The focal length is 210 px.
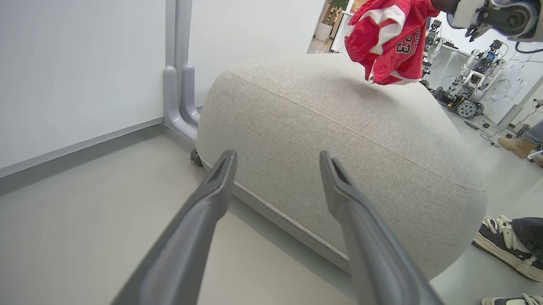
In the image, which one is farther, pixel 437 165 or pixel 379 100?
pixel 379 100

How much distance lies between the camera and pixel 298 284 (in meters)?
0.453

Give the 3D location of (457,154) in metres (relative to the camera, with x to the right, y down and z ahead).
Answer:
(0.306, -0.012, 0.330)

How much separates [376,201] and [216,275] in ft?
1.129

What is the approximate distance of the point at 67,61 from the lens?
15.90 inches

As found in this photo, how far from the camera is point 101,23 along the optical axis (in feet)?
1.375

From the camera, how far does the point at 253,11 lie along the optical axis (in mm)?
765

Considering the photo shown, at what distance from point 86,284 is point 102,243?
81mm

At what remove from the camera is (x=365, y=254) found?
6.8 centimetres

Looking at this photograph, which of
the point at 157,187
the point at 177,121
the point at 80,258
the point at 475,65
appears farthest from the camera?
the point at 475,65

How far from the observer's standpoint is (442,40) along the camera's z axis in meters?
2.905

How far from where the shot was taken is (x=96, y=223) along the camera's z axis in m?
0.434

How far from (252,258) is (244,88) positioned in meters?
0.374

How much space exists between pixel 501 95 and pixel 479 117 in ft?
1.173

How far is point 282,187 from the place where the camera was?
410 mm

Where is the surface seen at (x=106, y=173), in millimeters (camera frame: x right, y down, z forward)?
(-445, 31, 541)

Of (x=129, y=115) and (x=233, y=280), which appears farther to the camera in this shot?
(x=129, y=115)

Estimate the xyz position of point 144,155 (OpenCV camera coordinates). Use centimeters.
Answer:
(-39.5, -1.9, 63.2)

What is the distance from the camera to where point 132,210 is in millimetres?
482

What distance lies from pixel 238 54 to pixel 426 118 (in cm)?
70.8

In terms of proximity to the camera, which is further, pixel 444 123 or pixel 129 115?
pixel 129 115

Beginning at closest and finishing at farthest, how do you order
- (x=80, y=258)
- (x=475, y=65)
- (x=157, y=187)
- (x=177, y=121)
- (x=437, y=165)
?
(x=437, y=165)
(x=80, y=258)
(x=157, y=187)
(x=177, y=121)
(x=475, y=65)

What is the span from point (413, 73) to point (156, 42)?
0.615m
